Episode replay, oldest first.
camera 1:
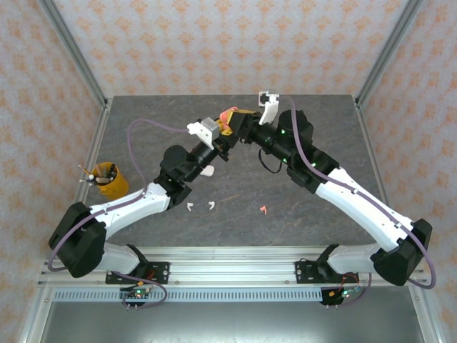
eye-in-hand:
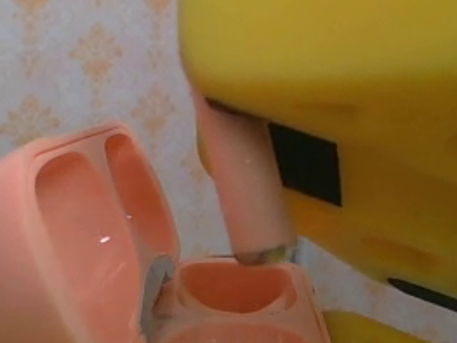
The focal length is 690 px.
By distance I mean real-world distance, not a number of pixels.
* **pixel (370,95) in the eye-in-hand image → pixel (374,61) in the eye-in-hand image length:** 0.1 in
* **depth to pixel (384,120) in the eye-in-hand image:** 2.0 in
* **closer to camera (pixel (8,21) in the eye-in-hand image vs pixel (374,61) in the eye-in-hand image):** pixel (374,61) in the eye-in-hand image
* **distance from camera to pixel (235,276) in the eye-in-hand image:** 3.9 in
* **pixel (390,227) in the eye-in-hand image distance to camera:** 2.9 in
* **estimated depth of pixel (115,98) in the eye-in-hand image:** 25.9 in
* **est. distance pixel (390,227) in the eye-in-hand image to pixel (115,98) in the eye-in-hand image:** 23.7 in
